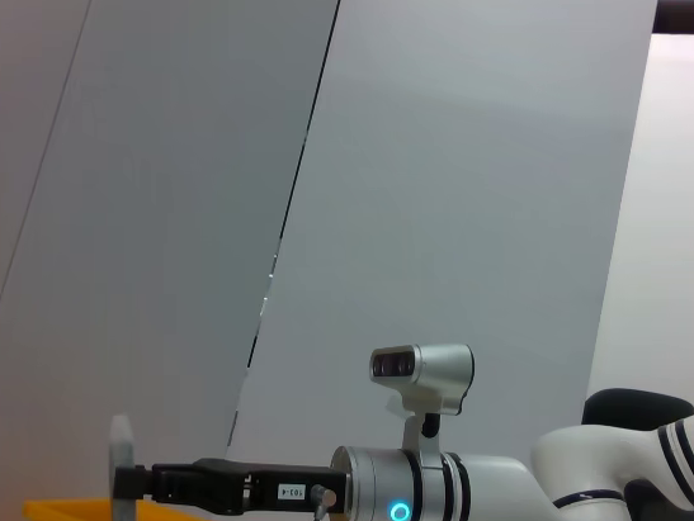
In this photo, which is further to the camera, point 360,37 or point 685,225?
point 685,225

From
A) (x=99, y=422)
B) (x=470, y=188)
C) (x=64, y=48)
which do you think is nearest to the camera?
(x=64, y=48)

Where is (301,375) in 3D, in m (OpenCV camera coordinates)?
(-0.056, 0.143, 0.949)

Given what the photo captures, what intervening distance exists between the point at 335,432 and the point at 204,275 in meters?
0.250

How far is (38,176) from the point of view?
0.625m

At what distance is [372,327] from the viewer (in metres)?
0.942

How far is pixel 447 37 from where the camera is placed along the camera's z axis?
3.264 feet

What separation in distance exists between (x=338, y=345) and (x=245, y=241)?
0.171 metres

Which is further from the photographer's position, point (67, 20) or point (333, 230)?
point (333, 230)

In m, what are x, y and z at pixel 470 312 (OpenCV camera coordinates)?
(0.145, 0.062, 0.918)

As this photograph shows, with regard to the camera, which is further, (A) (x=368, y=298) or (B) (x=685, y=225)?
(B) (x=685, y=225)

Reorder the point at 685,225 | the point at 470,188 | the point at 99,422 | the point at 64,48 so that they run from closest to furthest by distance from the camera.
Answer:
the point at 64,48
the point at 99,422
the point at 470,188
the point at 685,225

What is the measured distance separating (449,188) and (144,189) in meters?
0.386

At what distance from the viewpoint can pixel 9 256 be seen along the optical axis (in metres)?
0.611

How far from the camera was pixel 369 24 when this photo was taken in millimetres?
1023

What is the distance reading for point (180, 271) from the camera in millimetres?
813

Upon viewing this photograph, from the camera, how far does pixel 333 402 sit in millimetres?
934

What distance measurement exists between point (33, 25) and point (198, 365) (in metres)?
0.411

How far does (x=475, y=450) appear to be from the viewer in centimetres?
88.7

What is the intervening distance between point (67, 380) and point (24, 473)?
8.5 centimetres

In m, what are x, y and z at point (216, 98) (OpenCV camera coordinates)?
(-0.140, -0.174, 0.826)

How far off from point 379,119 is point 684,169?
199.9 cm

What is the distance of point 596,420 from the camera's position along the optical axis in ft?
7.762
